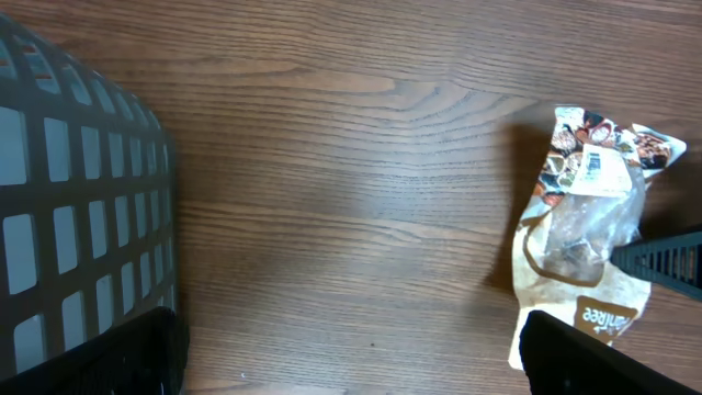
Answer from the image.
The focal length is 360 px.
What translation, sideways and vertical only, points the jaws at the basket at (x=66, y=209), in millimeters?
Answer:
Left: 116 millimetres / up: 5 millimetres
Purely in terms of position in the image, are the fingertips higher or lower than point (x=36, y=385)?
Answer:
Higher
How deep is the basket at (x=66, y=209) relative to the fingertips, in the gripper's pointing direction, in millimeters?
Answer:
56 millimetres
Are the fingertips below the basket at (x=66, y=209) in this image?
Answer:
Yes
